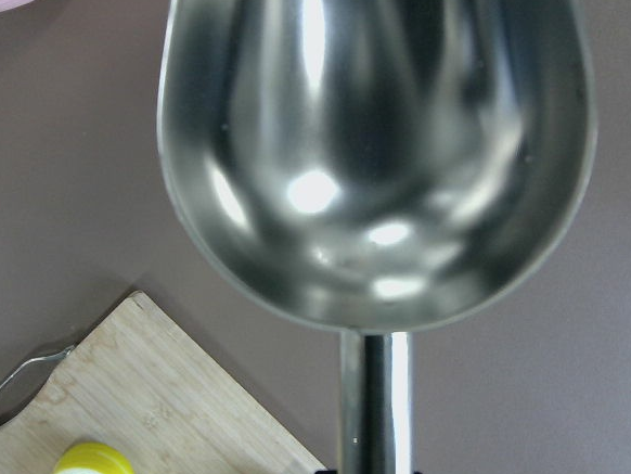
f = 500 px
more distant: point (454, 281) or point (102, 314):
point (102, 314)
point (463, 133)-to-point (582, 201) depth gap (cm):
20.4
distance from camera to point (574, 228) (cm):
32.5
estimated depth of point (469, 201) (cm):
11.3
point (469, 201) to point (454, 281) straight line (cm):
1.9
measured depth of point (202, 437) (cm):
35.0
